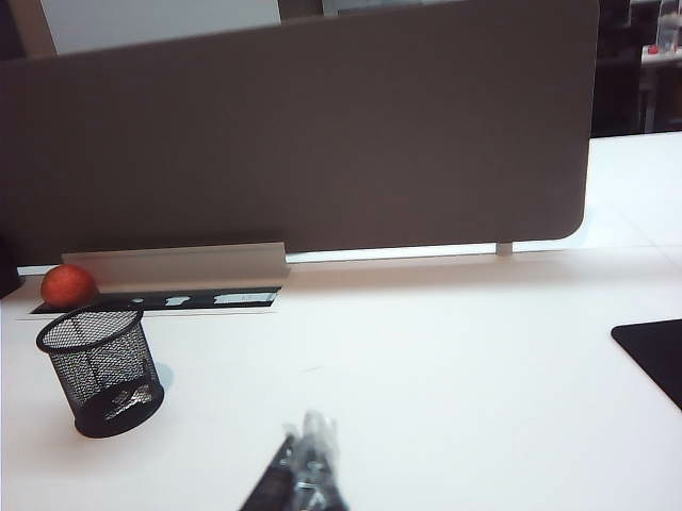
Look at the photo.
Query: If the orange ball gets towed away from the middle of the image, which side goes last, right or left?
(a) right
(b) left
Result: a
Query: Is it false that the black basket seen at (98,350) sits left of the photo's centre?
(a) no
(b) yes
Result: a
